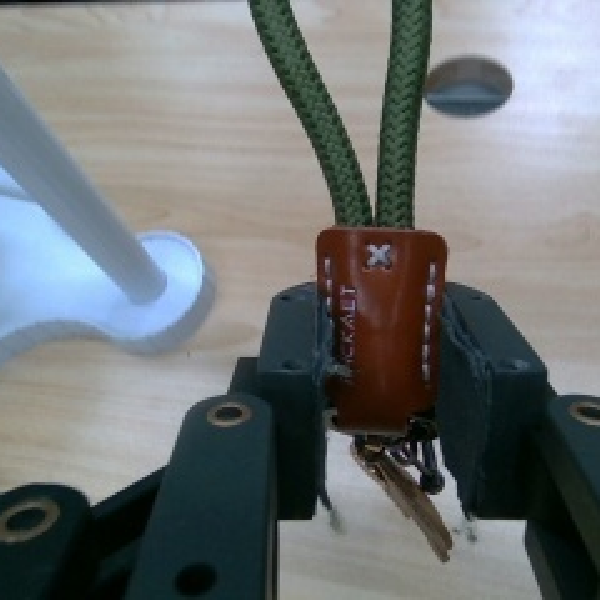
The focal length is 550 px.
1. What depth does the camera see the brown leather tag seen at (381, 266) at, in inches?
The depth is 3.2in.
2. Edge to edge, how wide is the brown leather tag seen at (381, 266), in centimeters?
Best guess: 1.6cm.
